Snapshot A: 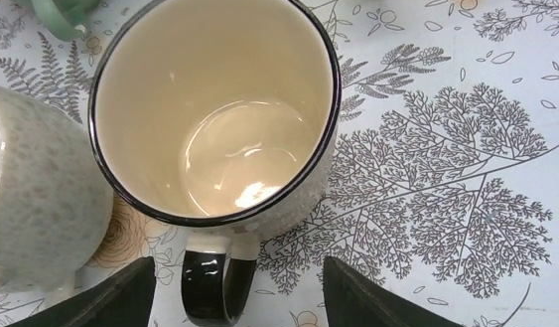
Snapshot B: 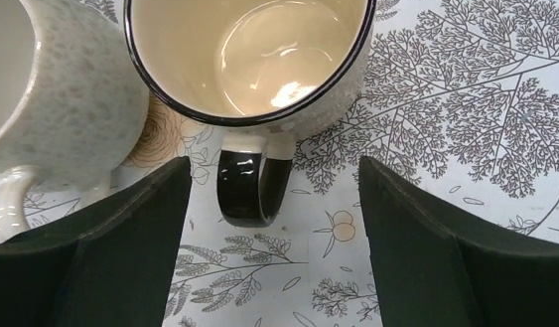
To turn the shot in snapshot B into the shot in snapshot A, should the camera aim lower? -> no
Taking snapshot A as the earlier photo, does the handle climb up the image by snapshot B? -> yes
